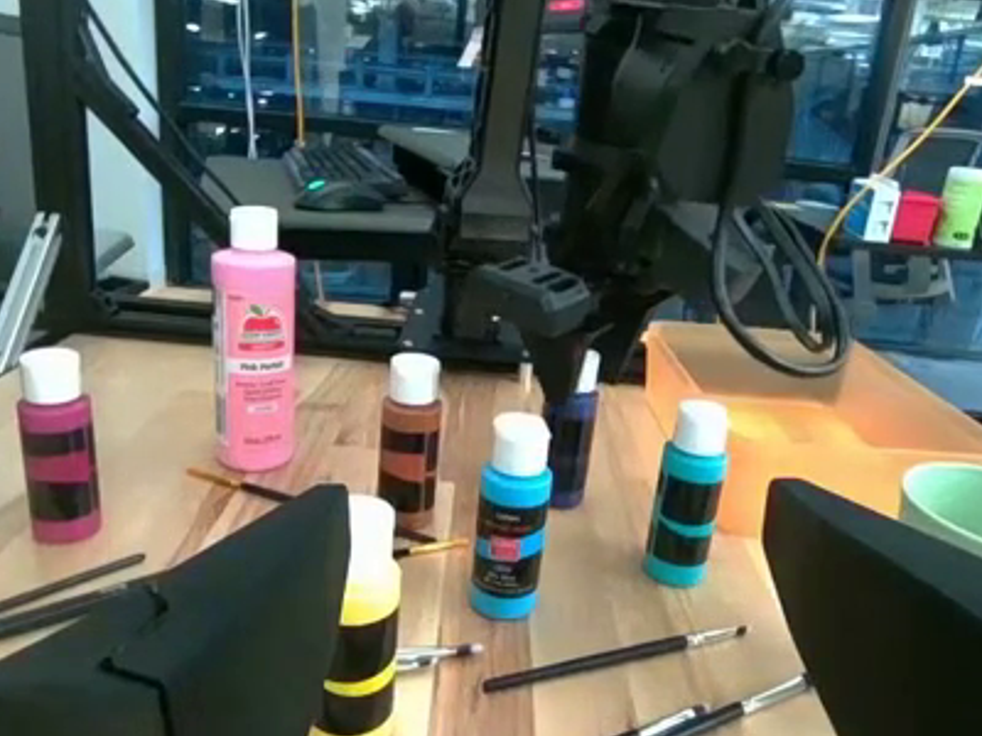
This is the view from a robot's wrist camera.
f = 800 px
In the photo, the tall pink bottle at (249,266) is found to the left of the gripper.
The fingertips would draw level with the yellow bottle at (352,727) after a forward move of 13.5cm.
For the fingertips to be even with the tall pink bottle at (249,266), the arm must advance 36.1cm.
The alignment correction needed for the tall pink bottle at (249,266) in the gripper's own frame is 15.6cm left and 5.0cm down.
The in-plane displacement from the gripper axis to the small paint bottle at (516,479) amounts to 0.1cm left and 11.9cm down.
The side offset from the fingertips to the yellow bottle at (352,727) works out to 6.5cm left.
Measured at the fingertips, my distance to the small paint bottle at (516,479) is 25.8cm.
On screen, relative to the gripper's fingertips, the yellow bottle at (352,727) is lower.
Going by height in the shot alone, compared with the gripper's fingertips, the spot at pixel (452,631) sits lower.
